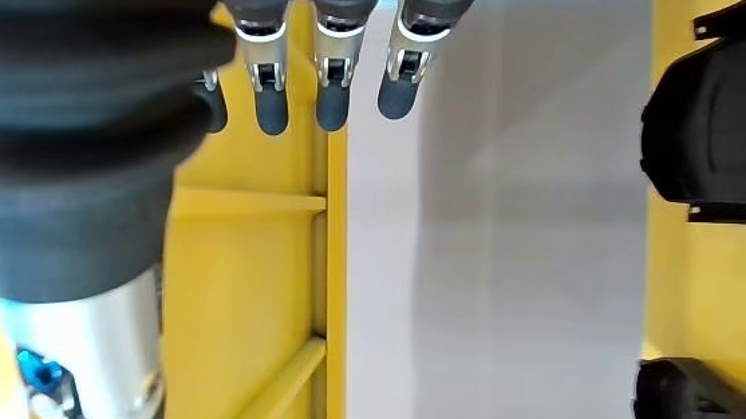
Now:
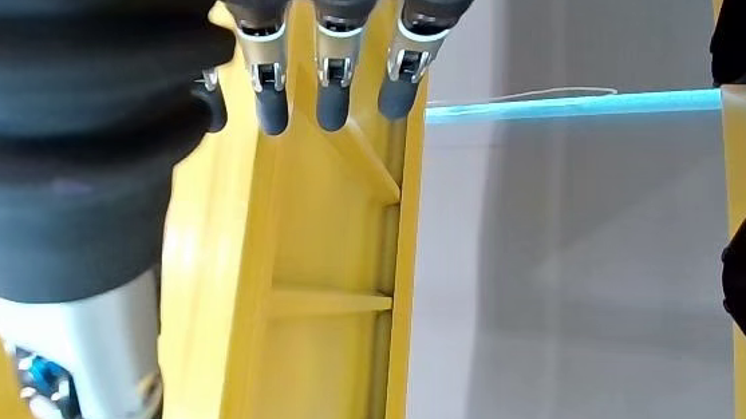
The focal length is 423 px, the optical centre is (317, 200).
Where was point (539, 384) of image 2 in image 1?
[476, 265]
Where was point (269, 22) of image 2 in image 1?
on the gripper
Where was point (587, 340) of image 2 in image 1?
[519, 220]
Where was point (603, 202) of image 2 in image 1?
[537, 84]
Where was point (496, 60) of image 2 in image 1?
out of view
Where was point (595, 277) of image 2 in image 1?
[528, 160]
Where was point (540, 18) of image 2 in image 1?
out of view
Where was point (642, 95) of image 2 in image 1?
out of view
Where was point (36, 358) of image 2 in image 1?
on the gripper
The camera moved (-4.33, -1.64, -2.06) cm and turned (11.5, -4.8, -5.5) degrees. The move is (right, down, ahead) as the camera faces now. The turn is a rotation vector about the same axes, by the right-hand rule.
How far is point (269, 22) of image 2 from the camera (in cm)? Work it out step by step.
Match in image 1: it moves with the camera, so can't triangulate
Depth ≈ 12.9 cm
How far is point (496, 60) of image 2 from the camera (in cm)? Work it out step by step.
Match in image 1: out of view, so can't triangulate
Depth ≈ 79.2 cm
